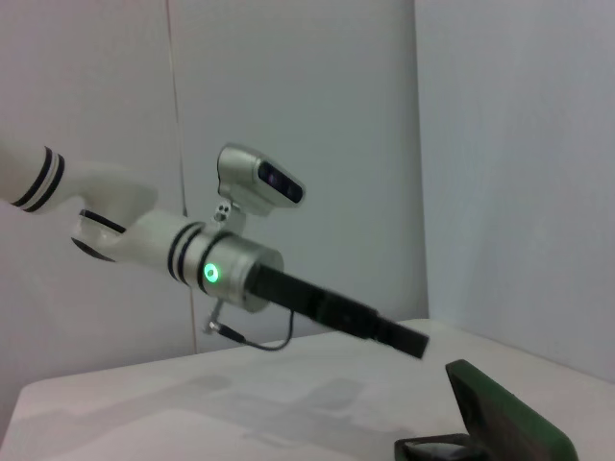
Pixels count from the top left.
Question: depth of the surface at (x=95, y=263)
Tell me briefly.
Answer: The surface at (x=95, y=263) sits 30.1 inches from the camera.

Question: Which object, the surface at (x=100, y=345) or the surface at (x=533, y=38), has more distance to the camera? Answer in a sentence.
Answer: Of the surface at (x=100, y=345) and the surface at (x=533, y=38), the one with the larger depth is the surface at (x=100, y=345).

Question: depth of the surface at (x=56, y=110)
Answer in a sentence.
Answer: The distance between the lens and the surface at (x=56, y=110) is 28.7 inches.

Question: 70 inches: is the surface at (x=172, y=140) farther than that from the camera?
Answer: no

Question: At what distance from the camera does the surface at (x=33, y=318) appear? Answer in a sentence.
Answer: Looking through the camera, the surface at (x=33, y=318) is about 29.4 inches away.

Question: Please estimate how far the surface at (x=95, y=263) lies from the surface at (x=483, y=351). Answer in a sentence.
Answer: A string stretched from the surface at (x=95, y=263) to the surface at (x=483, y=351) would measure 20.4 inches.

